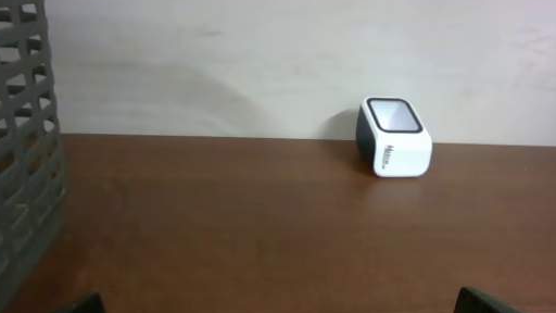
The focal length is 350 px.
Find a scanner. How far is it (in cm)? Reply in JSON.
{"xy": [395, 137], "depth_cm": 50.8}
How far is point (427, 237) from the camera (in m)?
0.410
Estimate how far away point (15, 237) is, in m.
0.288
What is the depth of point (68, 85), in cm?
55.1
